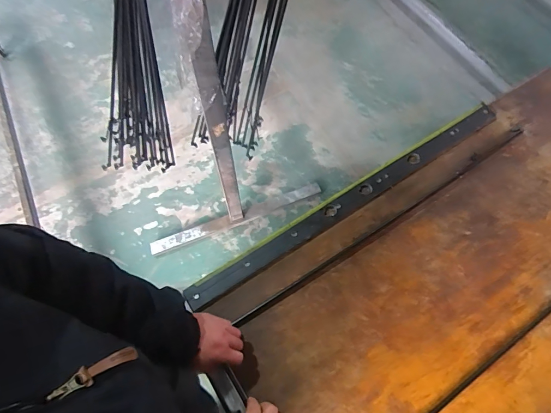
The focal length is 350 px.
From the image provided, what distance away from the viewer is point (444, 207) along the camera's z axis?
0.803 metres

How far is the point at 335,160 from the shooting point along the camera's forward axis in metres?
1.737

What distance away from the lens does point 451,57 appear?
1.949 metres

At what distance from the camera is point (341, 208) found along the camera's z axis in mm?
796

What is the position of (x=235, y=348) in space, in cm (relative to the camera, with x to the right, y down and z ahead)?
(-6.8, 24.5, 61.3)

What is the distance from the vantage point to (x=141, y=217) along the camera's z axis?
1.576 m

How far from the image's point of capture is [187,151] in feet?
5.639

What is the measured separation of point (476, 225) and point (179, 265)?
113.4 cm

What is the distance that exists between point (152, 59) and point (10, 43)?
1.411m

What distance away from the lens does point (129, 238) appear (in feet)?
5.012

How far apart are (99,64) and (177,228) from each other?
1.091 m

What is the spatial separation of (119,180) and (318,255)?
123.1 cm

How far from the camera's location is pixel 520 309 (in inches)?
28.50

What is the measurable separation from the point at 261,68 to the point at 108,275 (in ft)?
2.912

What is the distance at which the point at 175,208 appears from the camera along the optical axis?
159.8 centimetres

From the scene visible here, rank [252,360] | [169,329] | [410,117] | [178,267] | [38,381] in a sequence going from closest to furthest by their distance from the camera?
[38,381] → [169,329] → [252,360] → [178,267] → [410,117]

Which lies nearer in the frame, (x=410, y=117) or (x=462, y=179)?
(x=462, y=179)

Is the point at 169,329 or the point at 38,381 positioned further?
the point at 169,329

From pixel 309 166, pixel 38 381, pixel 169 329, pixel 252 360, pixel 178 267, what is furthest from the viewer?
pixel 309 166

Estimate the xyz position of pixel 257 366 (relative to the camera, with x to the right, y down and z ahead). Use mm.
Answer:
(-33, 301, 666)

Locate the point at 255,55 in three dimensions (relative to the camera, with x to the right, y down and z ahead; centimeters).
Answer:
(-6.4, -47.3, 111.3)

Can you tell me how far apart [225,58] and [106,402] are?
1140 mm
